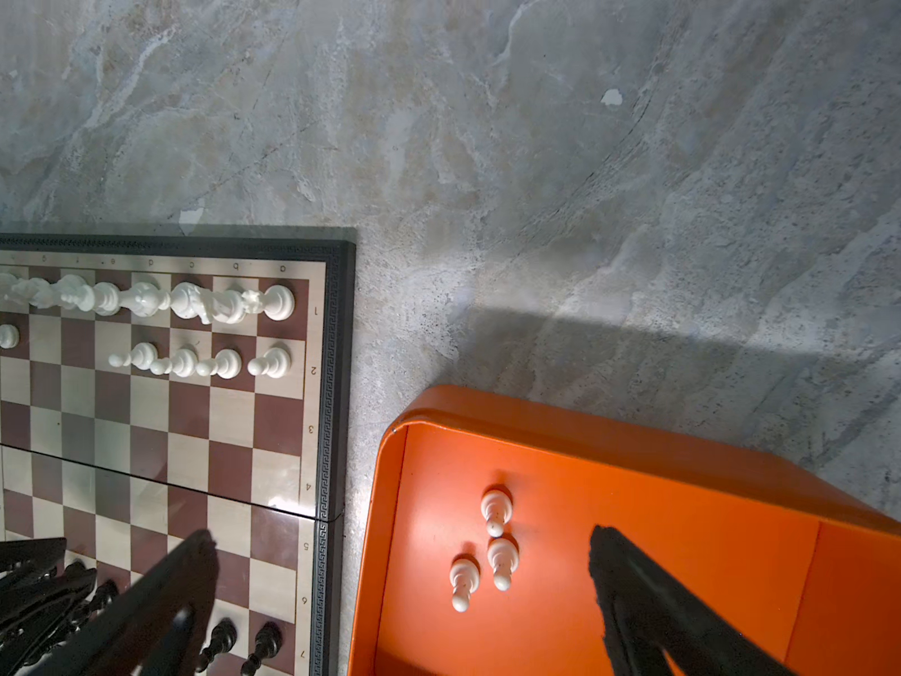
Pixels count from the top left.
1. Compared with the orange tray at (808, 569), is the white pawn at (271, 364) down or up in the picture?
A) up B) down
A
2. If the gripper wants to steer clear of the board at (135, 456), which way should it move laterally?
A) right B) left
A
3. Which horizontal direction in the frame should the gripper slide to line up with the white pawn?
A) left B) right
A
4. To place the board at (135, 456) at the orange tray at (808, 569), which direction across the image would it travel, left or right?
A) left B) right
B
